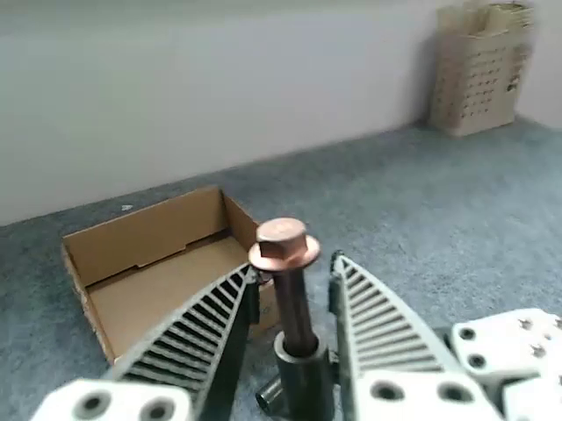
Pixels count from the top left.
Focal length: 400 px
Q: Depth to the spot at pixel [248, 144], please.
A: 554 millimeters
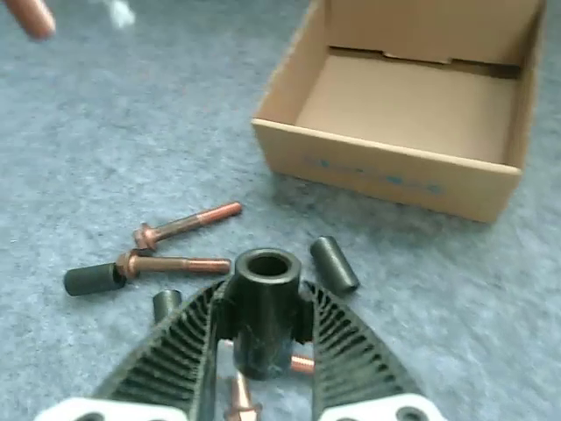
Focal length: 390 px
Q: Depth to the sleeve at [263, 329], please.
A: 111 millimeters
